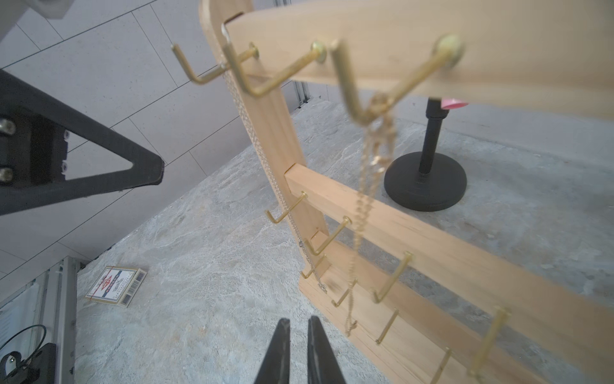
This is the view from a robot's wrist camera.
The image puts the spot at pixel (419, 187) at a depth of 13.2 inches.
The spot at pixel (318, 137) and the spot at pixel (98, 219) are 22.0 inches apart.
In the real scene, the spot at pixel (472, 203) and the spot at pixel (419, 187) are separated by 2.8 inches, point to point.
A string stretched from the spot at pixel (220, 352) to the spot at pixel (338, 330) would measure 6.2 inches.
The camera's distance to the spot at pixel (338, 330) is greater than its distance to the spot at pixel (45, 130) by 5.1 inches.
